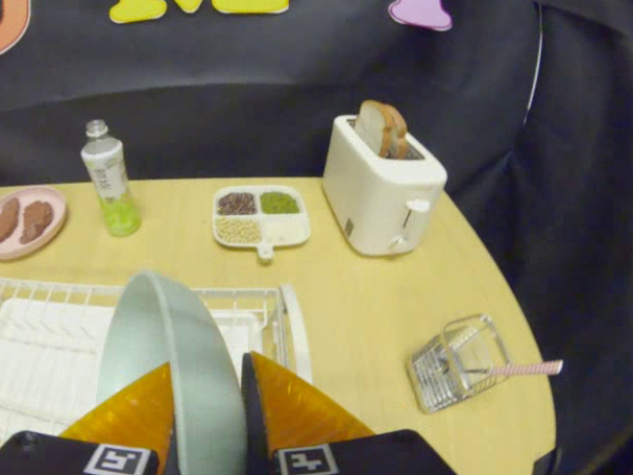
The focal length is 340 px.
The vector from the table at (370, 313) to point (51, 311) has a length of 441 mm.
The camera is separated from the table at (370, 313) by 462 mm.
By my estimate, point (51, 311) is 334 mm from the camera.
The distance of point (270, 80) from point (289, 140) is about 163 mm.
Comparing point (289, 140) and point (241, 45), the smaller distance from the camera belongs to point (241, 45).
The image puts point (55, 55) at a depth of 408 mm.
